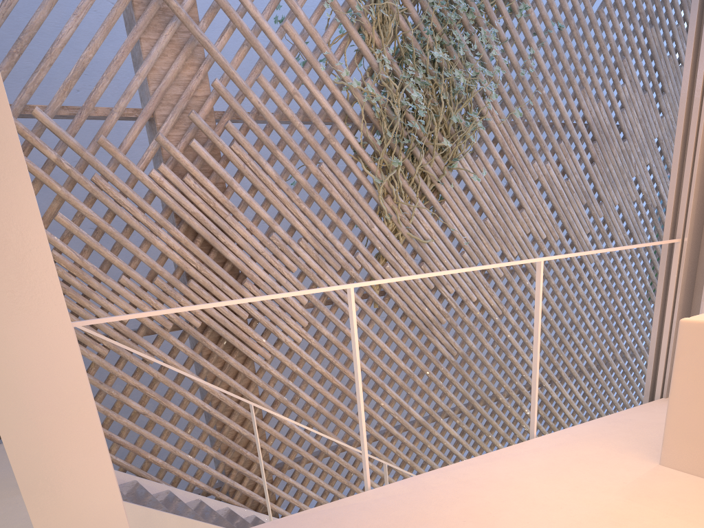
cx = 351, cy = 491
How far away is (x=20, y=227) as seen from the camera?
2.75 ft

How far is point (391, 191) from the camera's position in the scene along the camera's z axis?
275 cm

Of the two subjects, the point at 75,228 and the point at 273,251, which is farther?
the point at 273,251

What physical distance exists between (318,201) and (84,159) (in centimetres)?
98

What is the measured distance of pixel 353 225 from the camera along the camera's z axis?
275 cm

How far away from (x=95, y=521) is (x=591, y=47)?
3.89m

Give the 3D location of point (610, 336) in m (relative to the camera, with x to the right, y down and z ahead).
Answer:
(1.95, -1.17, 4.27)

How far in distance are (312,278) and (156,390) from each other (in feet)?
5.67

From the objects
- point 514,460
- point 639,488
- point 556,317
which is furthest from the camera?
point 556,317

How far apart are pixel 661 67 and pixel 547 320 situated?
1.74m

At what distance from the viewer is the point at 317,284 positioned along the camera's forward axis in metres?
2.68

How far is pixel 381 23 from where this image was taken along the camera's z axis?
2515 millimetres

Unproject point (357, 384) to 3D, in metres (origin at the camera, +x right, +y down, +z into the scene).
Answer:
(0.01, -0.25, 1.32)

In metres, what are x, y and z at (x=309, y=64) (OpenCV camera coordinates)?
(-0.18, -1.80, 2.38)

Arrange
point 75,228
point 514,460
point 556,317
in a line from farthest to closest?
point 556,317, point 75,228, point 514,460

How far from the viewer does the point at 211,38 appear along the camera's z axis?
11.1 ft

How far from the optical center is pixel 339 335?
174 inches

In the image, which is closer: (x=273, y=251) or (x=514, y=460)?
(x=514, y=460)

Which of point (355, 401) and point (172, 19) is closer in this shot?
point (172, 19)

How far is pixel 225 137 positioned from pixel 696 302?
311 centimetres

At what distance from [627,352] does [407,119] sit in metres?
2.57

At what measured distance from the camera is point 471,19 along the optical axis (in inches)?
109

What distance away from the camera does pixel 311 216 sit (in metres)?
2.55
